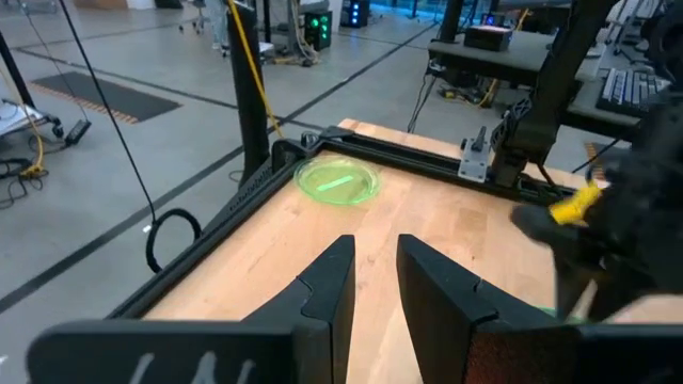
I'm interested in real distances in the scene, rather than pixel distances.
Prompt: Please compute the straight-line distance between the point at (654, 313) and the point at (201, 179). Use a full sentence.
Response: A string stretched from the point at (654, 313) to the point at (201, 179) would measure 210 centimetres.

Prompt: Give the 3D distance separating the point at (549, 122) and the point at (237, 224). Use a full sentence.
Response: Measured in 3D, the distance from the point at (549, 122) to the point at (237, 224) is 51 centimetres.

Prompt: Which one is closer up, the point at (237, 224) or the point at (278, 20)? Use a full sentence.
Response: Looking at the point at (237, 224) and the point at (278, 20), what sits nearer the lens is the point at (237, 224).

Prompt: What depth would a depth sensor at the camera report for the point at (201, 179)? Use a full sentence.
Response: From where the picture was taken, the point at (201, 179) is about 209 centimetres away.

